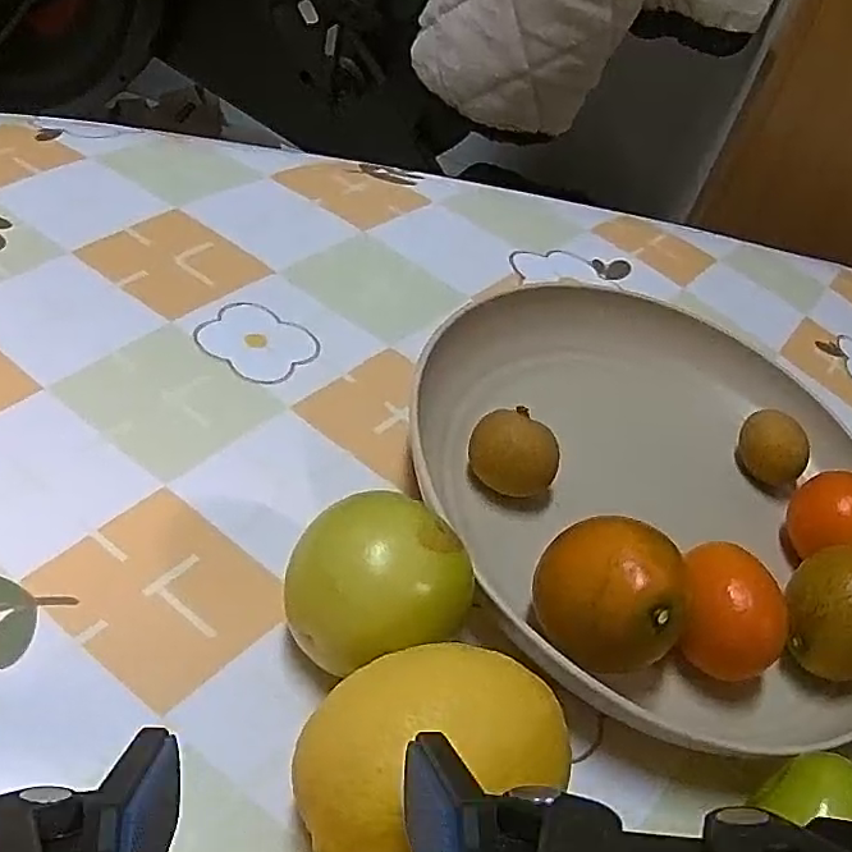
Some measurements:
Question: Is the small round brown fruit at <511, 449> small enough across to fit a 7 centimeters opening?
a) No
b) Yes
Answer: b

Question: Estimate the distance that separates the small round brown fruit at <511, 449> and the beige plate at <645, 392>.
a) 19 centimeters
b) 10 centimeters
c) 37 centimeters
d) 5 centimeters
Answer: b

Question: What's the camera depth reading for the beige plate?
a) 35 centimeters
b) 22 centimeters
Answer: a

